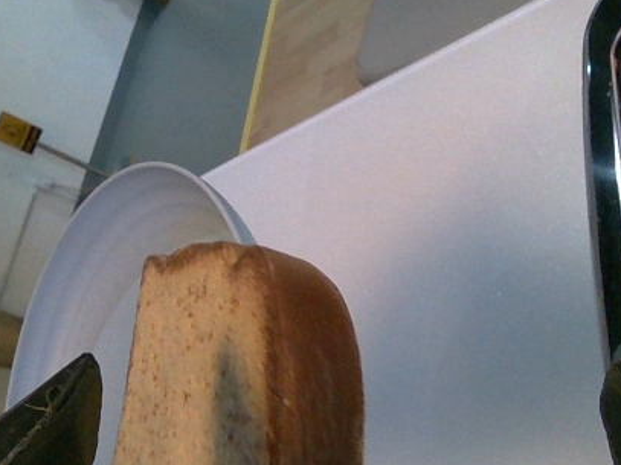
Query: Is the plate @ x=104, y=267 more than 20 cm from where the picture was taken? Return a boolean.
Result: True
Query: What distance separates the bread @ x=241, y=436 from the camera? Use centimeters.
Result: The camera is 12.2 cm from the bread @ x=241, y=436.
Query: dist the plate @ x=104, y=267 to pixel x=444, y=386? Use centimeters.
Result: I get 31.7 cm.
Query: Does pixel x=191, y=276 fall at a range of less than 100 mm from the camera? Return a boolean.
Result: False
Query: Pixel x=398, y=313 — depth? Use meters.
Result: 0.571 m from the camera.
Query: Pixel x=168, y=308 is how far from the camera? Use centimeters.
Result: It's about 17.0 cm away.
